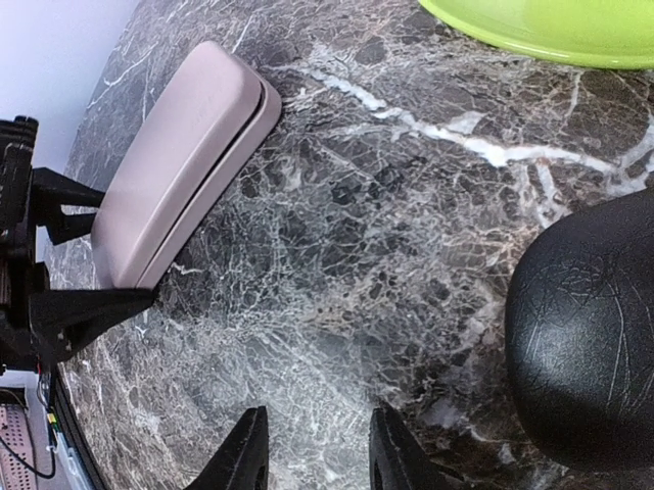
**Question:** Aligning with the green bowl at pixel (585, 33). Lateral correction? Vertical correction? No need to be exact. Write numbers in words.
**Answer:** Right by eighty-eight millimetres, up by one hundred seventeen millimetres.

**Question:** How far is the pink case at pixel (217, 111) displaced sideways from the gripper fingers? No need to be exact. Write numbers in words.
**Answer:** Left by forty-seven millimetres.

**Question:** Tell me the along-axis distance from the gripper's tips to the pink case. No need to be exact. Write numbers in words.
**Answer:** Ninety-eight millimetres.

